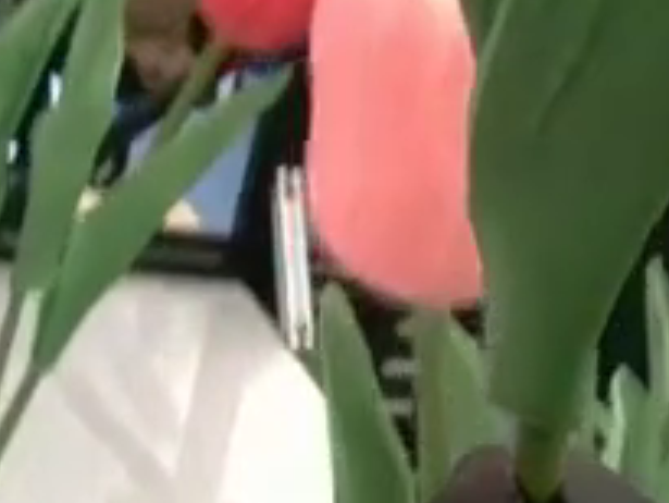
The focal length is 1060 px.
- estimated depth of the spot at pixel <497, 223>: 9.1 centimetres.
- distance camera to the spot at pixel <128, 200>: 26.8 centimetres.
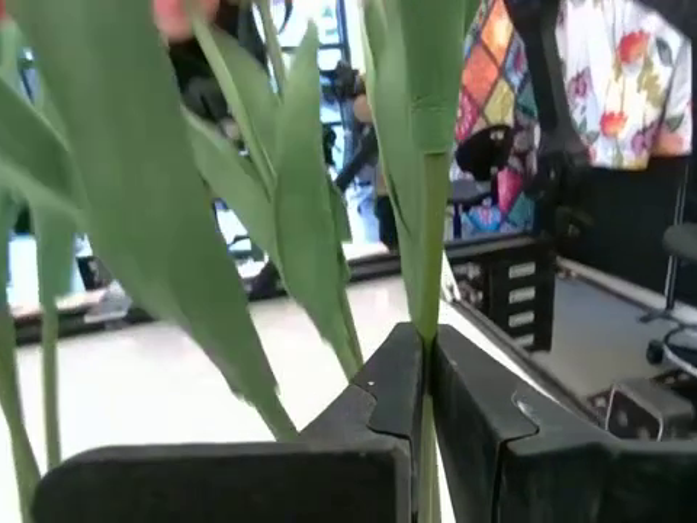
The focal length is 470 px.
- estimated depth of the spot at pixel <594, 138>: 225.5 centimetres.
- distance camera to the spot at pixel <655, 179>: 204.4 centimetres.
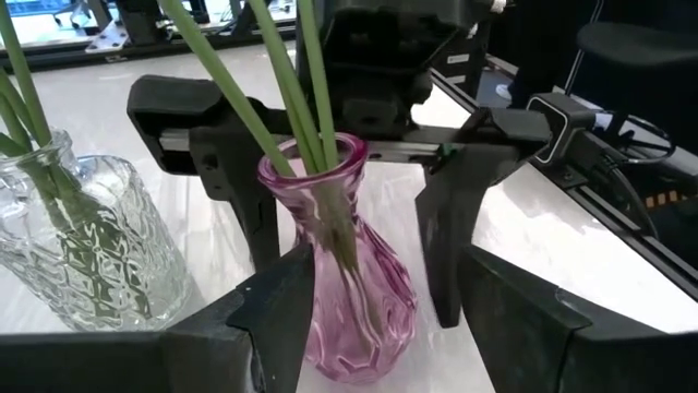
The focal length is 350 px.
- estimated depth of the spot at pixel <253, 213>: 15.1 centimetres.
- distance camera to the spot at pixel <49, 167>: 13.8 centimetres.
